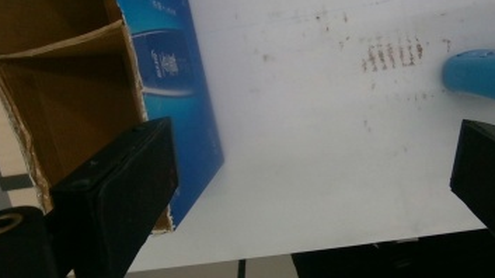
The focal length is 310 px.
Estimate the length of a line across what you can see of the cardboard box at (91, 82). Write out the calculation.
Actual span ≈ 17.1 cm
Edge pixels: (3, 102), (199, 59)
Apparent span = √((199 − 3)² + (102 − 59)²) = 201 px
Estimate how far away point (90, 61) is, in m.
0.302
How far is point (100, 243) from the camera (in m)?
0.062
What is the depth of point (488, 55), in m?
0.293
